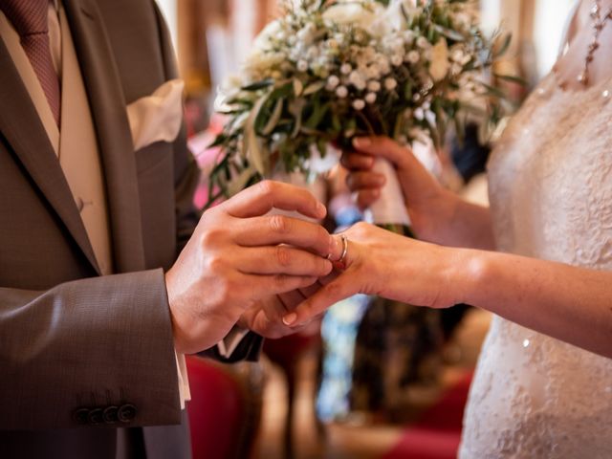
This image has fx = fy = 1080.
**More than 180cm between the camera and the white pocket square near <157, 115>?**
no

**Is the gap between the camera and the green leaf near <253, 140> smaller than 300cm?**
yes

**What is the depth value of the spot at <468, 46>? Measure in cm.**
109.1

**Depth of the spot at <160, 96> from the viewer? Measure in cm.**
100.5

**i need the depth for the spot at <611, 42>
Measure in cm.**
97.9

